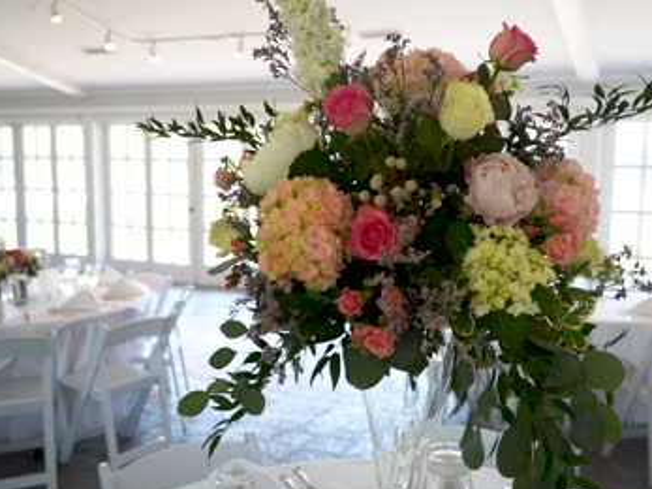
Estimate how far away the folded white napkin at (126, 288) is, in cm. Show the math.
Edges: (104, 293), (144, 292)
Physical size ~ 24.8 cm
Size in pixels = sqrt((144 - 104)**2 + (293 - 292)**2) = 40 px
Focal length ~ 730 px
Distance from the camera = focal length * physical size / size in pixels = 730 * 24.8 / 40 = 452.6 cm
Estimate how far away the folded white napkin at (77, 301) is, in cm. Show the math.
Edges: (56, 307), (99, 305)
Physical size ~ 24.0 cm
Size in pixels = sqrt((99 - 56)**2 + (307 - 305)**2) = 43 px
Distance from the camera = focal length * physical size / size in pixels = 730 * 24.0 / 43 = 407.4 cm
